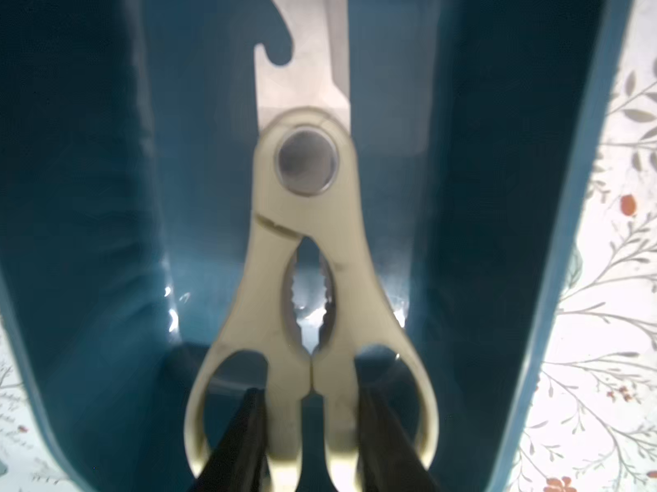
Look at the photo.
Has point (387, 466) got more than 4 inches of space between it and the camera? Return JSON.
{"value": false}
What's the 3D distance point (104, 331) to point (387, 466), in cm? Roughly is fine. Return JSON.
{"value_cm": 12}
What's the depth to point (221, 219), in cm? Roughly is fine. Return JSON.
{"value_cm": 14}
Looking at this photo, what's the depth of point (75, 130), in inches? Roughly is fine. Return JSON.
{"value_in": 4}
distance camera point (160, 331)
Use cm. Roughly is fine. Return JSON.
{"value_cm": 14}
